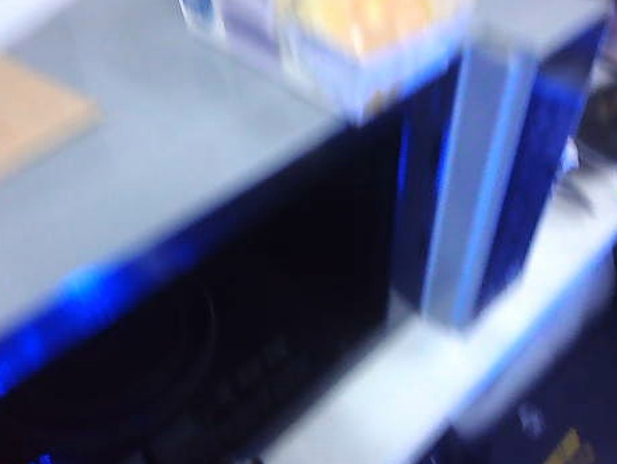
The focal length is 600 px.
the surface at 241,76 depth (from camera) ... 27.7 centimeters.
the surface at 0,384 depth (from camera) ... 19.8 centimeters.
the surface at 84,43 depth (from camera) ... 29.9 centimeters.
